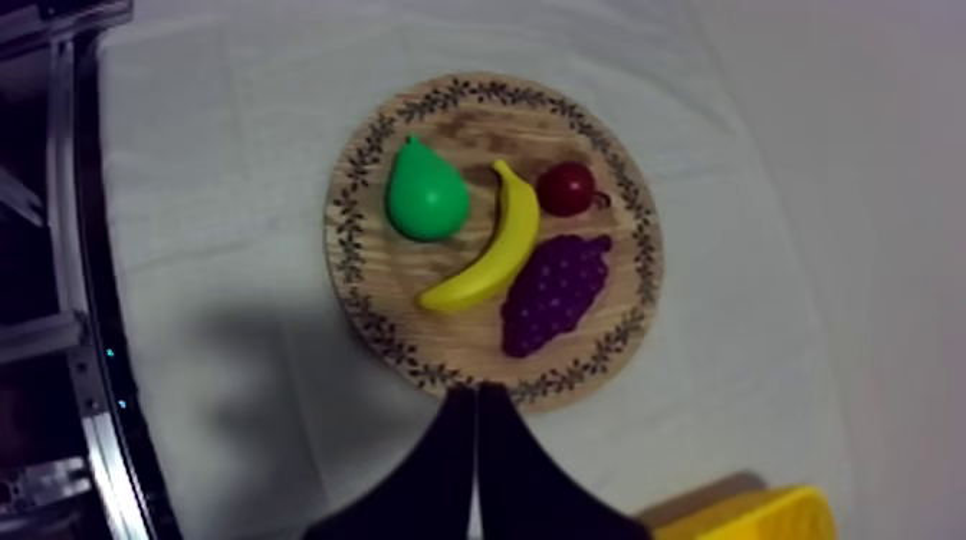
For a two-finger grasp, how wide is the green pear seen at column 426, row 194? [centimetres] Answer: About 7.0 centimetres.
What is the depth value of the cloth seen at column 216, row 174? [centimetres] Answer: About 40.4 centimetres.
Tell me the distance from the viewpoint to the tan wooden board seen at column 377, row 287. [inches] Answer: About 16.7 inches.
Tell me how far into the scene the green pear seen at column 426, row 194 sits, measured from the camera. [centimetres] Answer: About 41.3 centimetres.
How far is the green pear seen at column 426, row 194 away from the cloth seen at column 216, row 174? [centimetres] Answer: About 17.4 centimetres.
